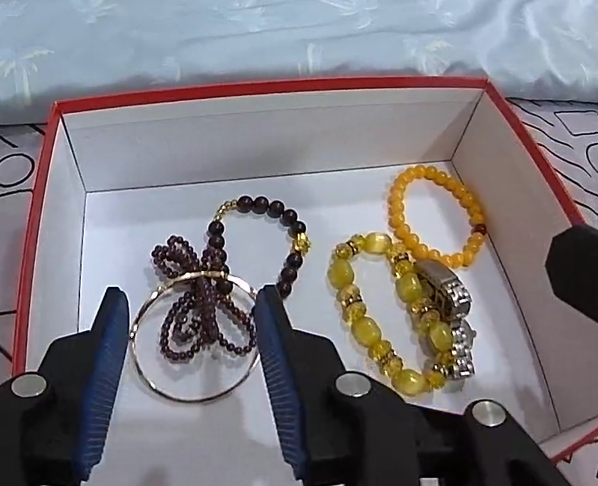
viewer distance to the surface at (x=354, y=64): 268 millimeters
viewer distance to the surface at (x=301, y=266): 226 millimeters
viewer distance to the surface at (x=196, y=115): 204 millimeters
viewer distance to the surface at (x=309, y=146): 239 millimeters
